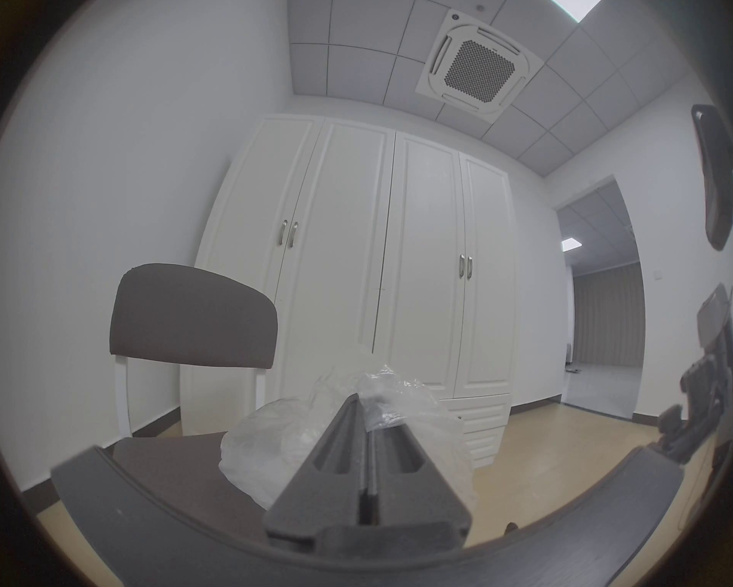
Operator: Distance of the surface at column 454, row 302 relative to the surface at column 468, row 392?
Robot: Roughly 42.9 cm in a straight line.
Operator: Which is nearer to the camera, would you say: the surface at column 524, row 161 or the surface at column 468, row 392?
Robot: The surface at column 468, row 392 is nearer.
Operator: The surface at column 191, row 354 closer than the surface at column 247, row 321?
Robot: Yes
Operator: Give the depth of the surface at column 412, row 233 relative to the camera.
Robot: 84.5 cm, roughly.
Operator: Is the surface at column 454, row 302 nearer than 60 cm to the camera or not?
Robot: No
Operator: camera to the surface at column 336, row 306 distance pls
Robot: Depth: 75.3 cm.
